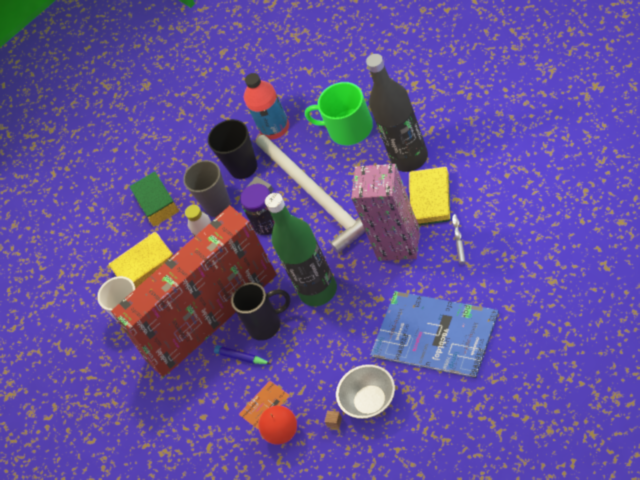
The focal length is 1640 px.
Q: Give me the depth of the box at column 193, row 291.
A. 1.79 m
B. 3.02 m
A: B
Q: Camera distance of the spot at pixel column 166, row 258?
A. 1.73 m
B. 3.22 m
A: B
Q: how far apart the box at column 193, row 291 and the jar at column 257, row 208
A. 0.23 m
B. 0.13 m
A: A
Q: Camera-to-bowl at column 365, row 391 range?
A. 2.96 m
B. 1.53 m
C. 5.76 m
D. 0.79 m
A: A
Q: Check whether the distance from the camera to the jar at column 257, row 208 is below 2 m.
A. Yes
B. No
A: B
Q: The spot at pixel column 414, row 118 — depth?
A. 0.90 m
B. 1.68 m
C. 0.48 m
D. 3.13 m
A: D
